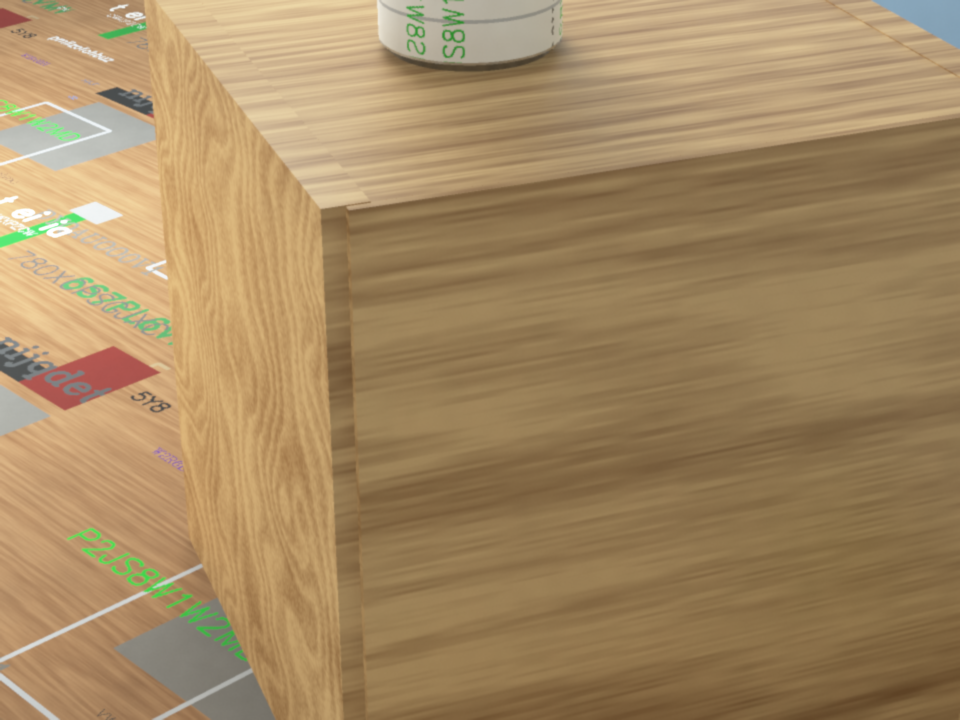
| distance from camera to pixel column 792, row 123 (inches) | 29.9 |
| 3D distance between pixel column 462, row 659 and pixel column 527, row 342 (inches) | 5.2 |
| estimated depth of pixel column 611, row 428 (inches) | 30.2 |
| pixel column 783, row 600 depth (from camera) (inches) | 32.9 |
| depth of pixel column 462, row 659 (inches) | 31.1 |
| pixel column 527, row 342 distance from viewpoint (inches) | 29.0 |
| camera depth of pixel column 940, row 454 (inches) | 32.7 |
